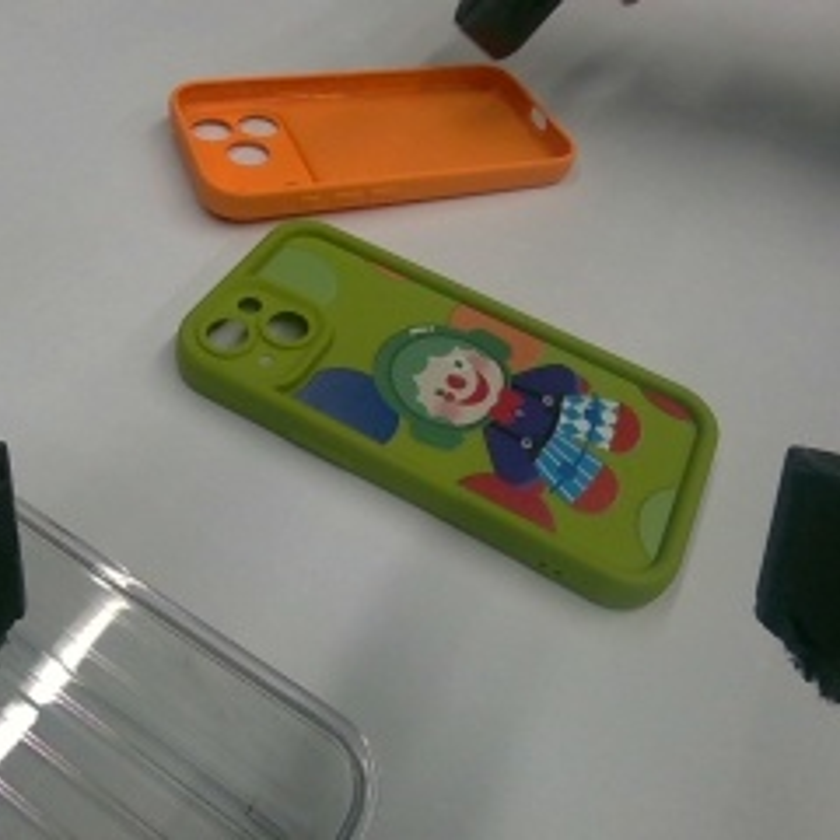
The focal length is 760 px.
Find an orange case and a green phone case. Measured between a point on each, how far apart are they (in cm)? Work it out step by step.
Orange case: pixel (302, 145), depth: about 29.9 cm
Green phone case: pixel (537, 439), depth: about 21.0 cm
Offset across the image: about 13.2 cm
Depth offset = 29.9 - 21.0 = 8.9 cm
Distance = sqrt(offset across the image^2 + depth offset^2) = sqrt(13.2^2 + 8.9^2) = 15.9 cm
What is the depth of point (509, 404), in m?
0.218
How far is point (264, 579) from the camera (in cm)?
19.0
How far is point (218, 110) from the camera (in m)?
0.304
